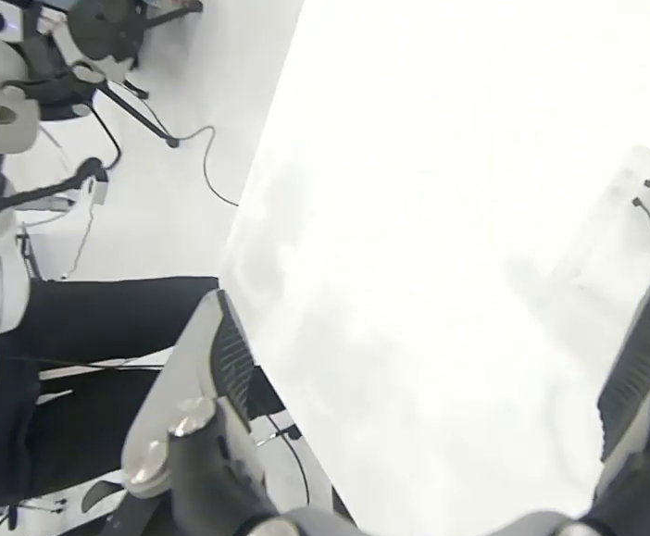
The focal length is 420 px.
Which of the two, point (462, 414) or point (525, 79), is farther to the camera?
point (462, 414)

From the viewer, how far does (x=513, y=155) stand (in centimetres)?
25.7

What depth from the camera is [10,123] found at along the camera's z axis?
11.20 inches

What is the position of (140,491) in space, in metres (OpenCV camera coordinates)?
(-0.032, 0.041, 0.087)

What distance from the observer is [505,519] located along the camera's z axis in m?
0.281

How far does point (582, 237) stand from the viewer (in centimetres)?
22.3

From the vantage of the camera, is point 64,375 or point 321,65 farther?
point 64,375

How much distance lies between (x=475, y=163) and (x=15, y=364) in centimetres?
77.7

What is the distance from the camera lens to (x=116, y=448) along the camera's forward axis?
2.682 ft

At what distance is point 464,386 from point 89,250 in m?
3.595

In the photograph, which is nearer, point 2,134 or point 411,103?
point 2,134

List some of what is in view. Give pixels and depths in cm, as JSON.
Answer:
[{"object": "table", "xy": [291, 79], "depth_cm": 44.5}]

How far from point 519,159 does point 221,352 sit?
23.1 centimetres

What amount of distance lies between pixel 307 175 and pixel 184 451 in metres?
0.372

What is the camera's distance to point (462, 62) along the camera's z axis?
11.18 inches

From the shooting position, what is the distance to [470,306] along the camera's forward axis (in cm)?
29.3

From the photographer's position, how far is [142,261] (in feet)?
9.053

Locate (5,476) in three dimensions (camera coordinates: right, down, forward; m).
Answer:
(-0.444, 0.305, 0.751)
